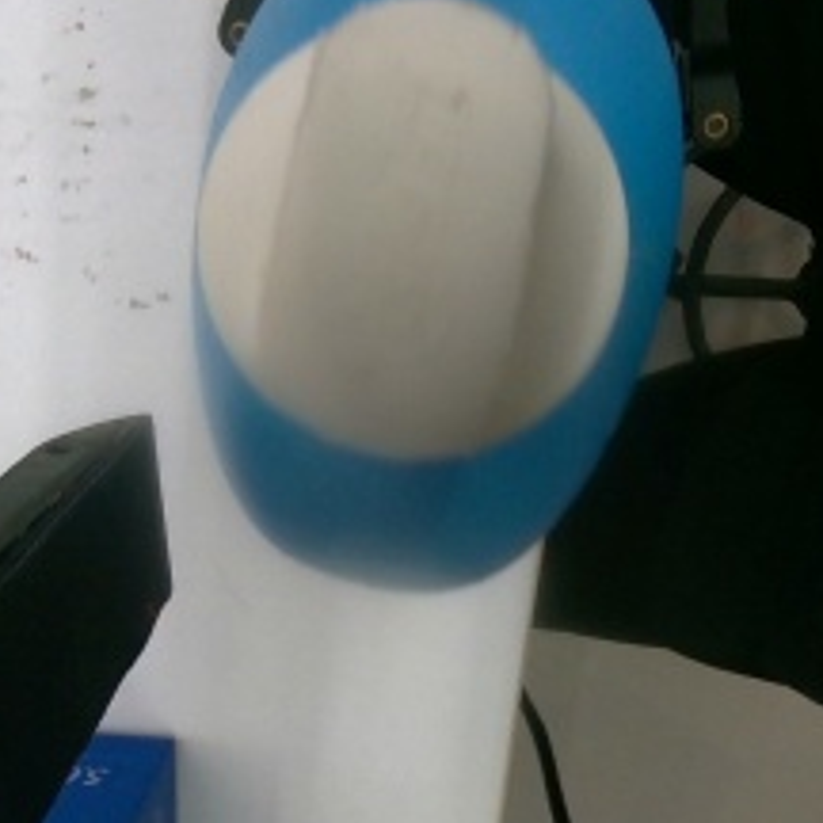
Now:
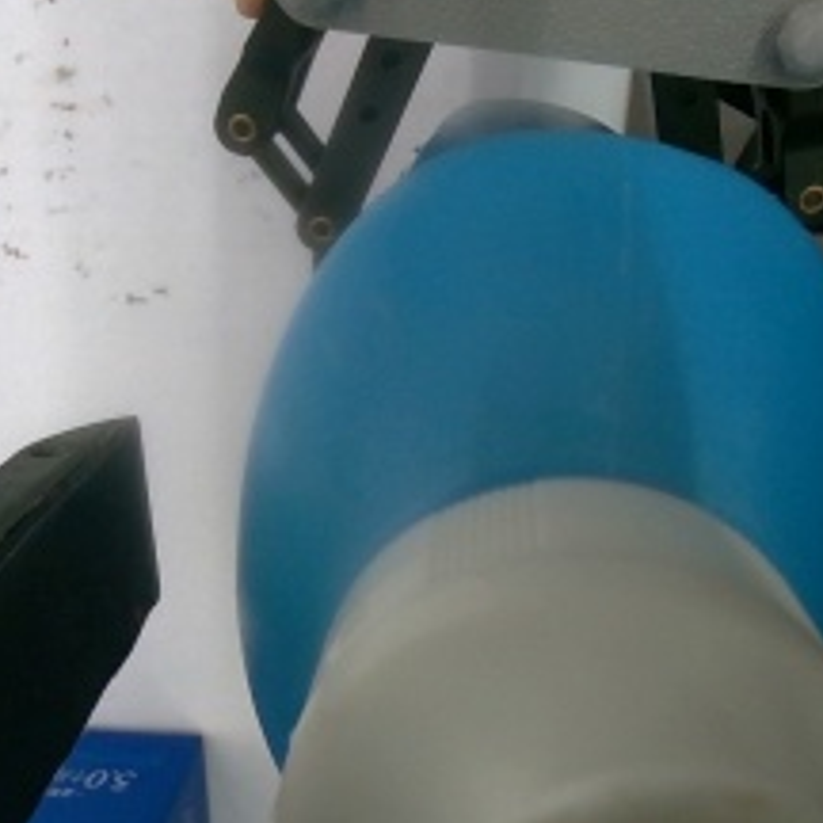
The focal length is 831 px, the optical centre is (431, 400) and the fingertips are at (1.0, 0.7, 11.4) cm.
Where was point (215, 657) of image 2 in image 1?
[192, 661]
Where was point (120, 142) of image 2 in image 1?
[133, 158]
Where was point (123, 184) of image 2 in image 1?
[134, 196]
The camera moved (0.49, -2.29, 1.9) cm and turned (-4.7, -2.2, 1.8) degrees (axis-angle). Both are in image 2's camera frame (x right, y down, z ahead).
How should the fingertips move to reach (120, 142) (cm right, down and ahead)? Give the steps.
In image 1: (133, 158)
Lens distortion: small
With the camera's turn undone = (133, 158) rotated by (4.7, 2.2, -1.8) degrees = (152, 95)
Shift in y = 95 − 142 = -47 px
Pixels from centre = 95 − 400 = -305 px
Depth = (focal length × move down − pixels from centre × move ahead) ÷ shift = (831 × (-2.29) − (-305) × 1.9) ÷ (-47) = (-1902.99 − (-579.5)) ÷ (-47) = -1323.49 ÷ (-47) = 28.2 cm
Right of the camera = (x − centre x) × depth ÷ focal length = (120 − 431) × 28.2 ÷ 831 = -10.6 cm
Down from the camera = (y − centre y) × depth ÷ focal length = (142 − 400) × 28.2 ÷ 831 = -8.8 cm
Offset = (right, down, depth) − fingertips = (-10.6, -8.8, 28.2) − (1.0, 0.7, 11.4) = (-11.6, -9.5, 16.8) cm
Between the fingers? no
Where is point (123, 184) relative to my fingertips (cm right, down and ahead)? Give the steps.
In image 1: (134, 196)
Lens distortion: small
With the camera's turn undone = (134, 196) rotated by (4.7, 2.2, -1.8) degrees = (156, 134)
Shift in y = 134 − 184 = -50 px
Pixels from centre = 134 − 400 = -266 px
Depth = (focal length × move down − pixels from centre × move ahead) ÷ shift = (831 × (-2.29) − (-266) × 1.9) ÷ (-50) = (-1902.99 − (-505.4)) ÷ (-50) = -1397.59 ÷ (-50) = 28.0 cm
Right of the camera = (x − centre x) × depth ÷ focal length = (123 − 431) × 28.0 ÷ 831 = -10.4 cm
Down from the camera = (y − centre y) × depth ÷ focal length = (184 − 400) × 28.0 ÷ 831 = -7.3 cm
Offset = (right, down, depth) − fingertips = (-10.4, -7.3, 28.0) − (1.0, 0.7, 11.4) = (-11.4, -8.0, 16.6) cm
Between the fingers? no
